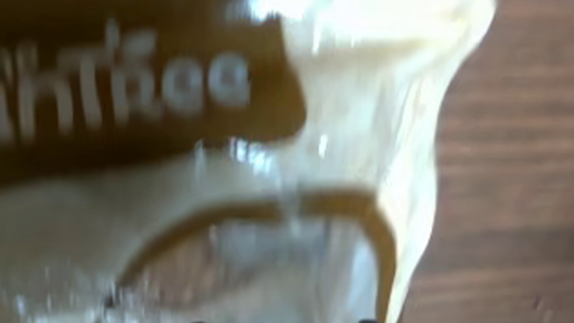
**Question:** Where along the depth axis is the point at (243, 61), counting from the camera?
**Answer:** 11.5 cm.

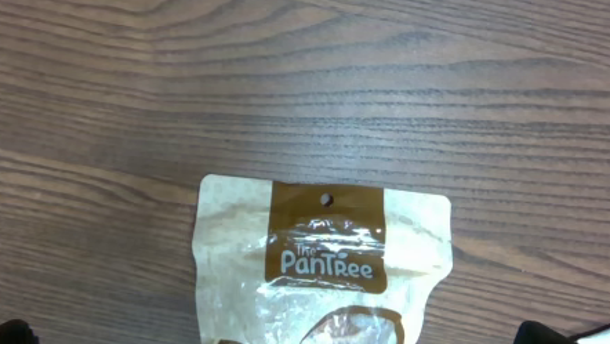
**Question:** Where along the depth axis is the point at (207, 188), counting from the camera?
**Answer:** 27.1 cm.

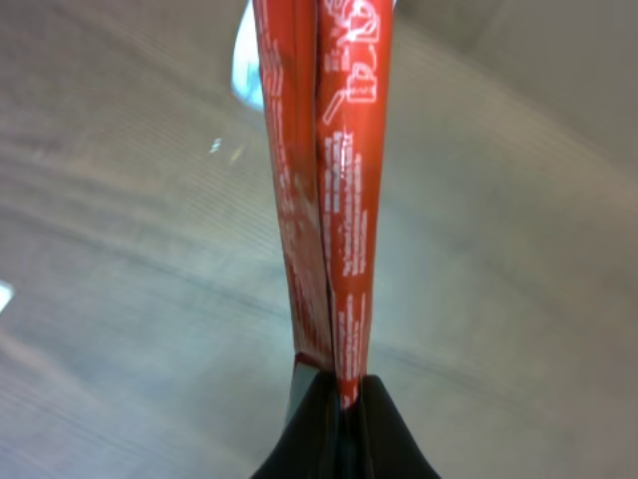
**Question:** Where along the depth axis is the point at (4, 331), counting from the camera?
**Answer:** 28.4 cm.

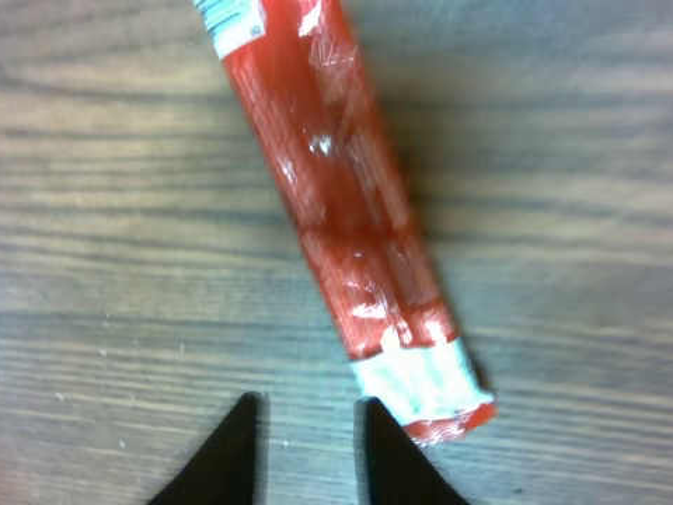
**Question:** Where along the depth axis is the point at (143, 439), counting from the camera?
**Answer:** 15.3 cm.

